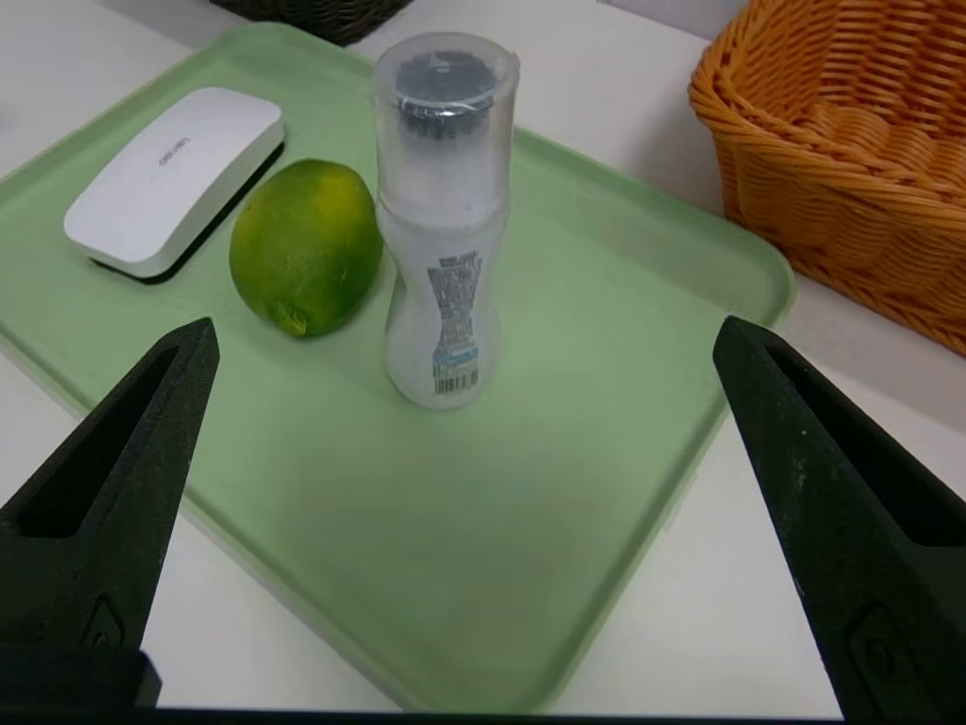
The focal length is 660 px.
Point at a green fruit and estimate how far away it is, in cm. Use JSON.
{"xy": [306, 250], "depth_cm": 26.5}
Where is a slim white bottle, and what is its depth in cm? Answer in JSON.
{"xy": [445, 74], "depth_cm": 16.9}
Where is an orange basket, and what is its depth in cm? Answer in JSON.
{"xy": [869, 99], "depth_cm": 36.4}
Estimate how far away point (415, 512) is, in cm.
26.3
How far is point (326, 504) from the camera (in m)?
0.27
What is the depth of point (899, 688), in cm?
7.0
